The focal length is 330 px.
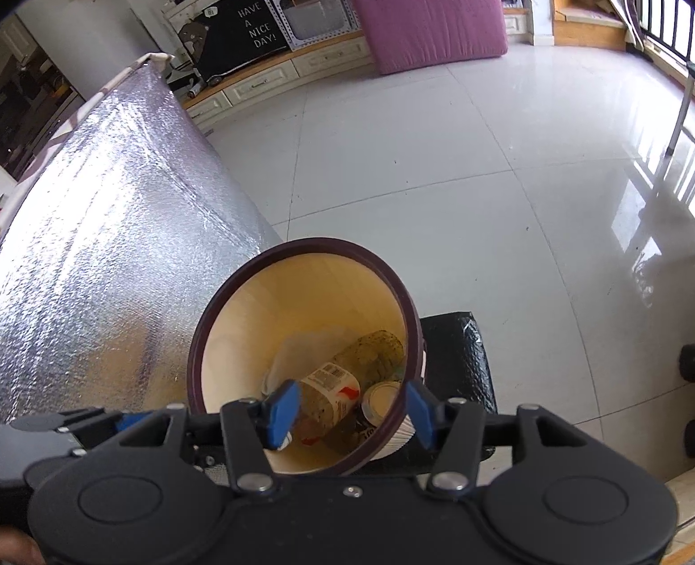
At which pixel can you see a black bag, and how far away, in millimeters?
(455,346), 509 millimeters

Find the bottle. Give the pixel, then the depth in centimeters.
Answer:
(335,387), 37.1 centimeters

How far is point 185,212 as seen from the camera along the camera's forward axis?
43.3 centimetres

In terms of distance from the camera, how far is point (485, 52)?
1321 millimetres

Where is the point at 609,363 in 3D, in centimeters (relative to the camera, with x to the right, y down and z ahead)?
(62.1, 18.1, 59.0)

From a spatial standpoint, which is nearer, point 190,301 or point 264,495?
point 264,495

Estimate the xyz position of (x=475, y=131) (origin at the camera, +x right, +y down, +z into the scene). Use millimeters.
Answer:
(475, -579, 1101)

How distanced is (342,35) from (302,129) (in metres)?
0.67

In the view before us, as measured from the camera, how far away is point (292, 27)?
141.9 centimetres

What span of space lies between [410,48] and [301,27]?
0.61 m

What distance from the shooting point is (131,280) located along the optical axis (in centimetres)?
32.9

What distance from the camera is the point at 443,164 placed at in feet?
3.47

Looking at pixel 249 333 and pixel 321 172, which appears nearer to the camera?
pixel 249 333

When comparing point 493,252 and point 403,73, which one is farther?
point 403,73

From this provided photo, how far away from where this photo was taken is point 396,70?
1.47 meters

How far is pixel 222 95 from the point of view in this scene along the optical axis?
1748mm

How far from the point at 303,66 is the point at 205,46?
0.65m

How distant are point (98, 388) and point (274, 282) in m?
0.24

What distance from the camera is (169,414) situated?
8.1 cm
